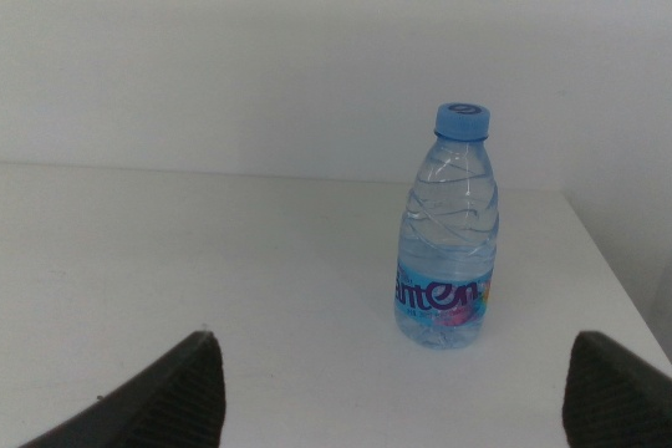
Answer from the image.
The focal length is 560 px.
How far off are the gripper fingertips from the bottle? 240 mm.
